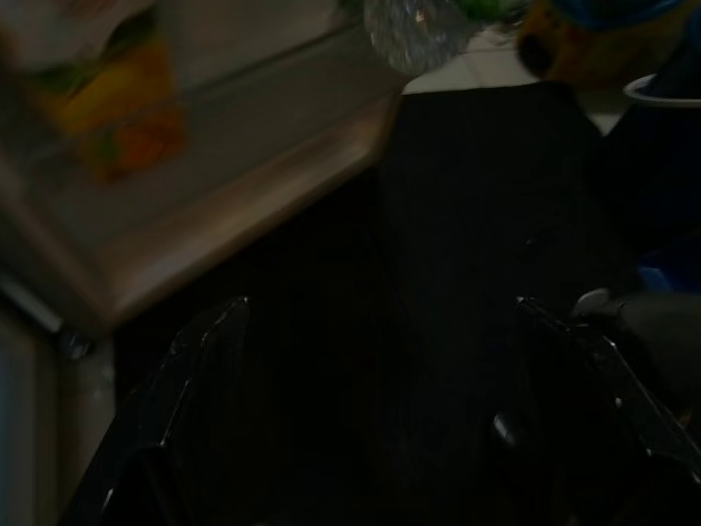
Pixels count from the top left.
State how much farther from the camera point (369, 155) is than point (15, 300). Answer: Depth difference is 11.6 inches.
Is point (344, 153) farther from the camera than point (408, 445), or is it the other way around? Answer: Point (344, 153) is further away.
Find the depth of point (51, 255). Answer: About 13.9 inches from the camera.
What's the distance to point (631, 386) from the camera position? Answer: 2.9 inches.
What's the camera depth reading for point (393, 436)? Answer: About 22.7 inches.
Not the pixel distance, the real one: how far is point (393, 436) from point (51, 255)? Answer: My estimate is 16.9 inches.
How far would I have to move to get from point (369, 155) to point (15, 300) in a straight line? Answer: Just about 20.0 inches.
